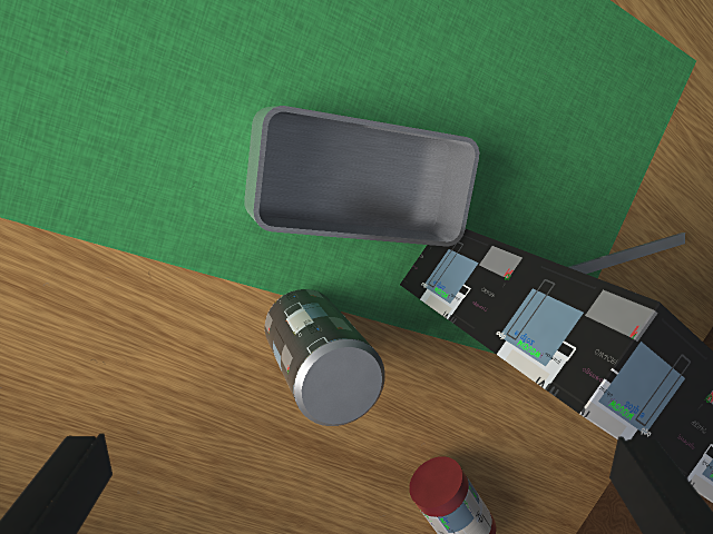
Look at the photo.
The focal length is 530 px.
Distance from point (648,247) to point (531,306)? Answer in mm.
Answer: 318
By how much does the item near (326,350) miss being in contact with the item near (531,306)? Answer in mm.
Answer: 66
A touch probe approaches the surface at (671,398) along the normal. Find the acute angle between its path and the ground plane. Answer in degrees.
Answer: 90
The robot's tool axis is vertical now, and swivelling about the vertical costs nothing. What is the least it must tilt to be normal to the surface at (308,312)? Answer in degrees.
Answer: 90
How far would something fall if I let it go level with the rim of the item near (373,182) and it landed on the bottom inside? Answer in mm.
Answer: 44
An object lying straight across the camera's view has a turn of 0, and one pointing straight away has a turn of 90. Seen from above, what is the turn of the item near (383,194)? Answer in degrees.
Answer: 9
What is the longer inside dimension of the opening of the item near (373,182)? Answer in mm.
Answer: 171
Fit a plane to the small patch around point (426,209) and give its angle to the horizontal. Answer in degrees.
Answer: 0
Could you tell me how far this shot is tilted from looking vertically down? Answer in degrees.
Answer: 25
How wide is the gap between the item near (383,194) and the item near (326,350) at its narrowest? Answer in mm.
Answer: 56
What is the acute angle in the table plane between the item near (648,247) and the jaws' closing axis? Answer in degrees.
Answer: 9
